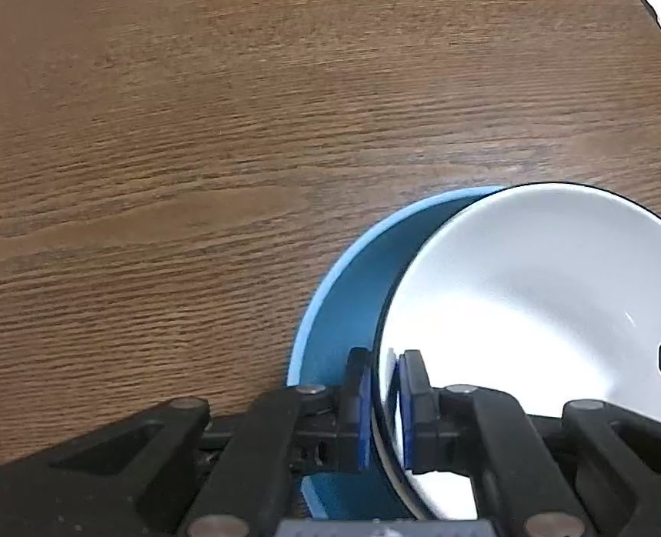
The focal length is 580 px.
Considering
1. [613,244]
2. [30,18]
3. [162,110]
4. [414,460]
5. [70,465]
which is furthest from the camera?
[30,18]

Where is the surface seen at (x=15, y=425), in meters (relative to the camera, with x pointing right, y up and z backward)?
(-0.137, -0.069, -0.216)

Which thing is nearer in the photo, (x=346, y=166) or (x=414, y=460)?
(x=414, y=460)

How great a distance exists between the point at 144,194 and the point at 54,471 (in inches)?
8.25

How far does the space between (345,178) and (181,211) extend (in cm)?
7.9

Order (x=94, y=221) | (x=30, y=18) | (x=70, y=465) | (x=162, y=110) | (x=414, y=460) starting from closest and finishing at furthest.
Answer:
(x=70, y=465) < (x=414, y=460) < (x=94, y=221) < (x=162, y=110) < (x=30, y=18)

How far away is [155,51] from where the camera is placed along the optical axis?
30.1 centimetres

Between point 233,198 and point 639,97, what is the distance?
249 millimetres

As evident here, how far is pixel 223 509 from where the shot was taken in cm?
6.6

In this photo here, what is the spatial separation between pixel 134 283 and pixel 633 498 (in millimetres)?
223

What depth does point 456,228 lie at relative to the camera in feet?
0.502

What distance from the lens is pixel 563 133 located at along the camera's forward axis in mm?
290

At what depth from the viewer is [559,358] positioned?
0.176 m

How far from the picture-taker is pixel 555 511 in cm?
6.1

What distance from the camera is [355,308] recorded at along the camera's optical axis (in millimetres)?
172

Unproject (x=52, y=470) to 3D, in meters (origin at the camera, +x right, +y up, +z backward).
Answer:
(-0.039, -0.029, -0.070)

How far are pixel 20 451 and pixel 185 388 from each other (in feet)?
0.266

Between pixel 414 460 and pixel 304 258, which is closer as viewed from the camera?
pixel 414 460

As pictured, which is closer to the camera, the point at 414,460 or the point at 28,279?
the point at 414,460

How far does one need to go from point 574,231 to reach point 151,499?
144 mm

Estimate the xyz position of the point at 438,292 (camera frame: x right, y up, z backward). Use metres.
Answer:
(0.030, -0.007, -0.161)

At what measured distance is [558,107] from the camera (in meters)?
0.297

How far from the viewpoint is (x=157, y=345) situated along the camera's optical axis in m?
0.234
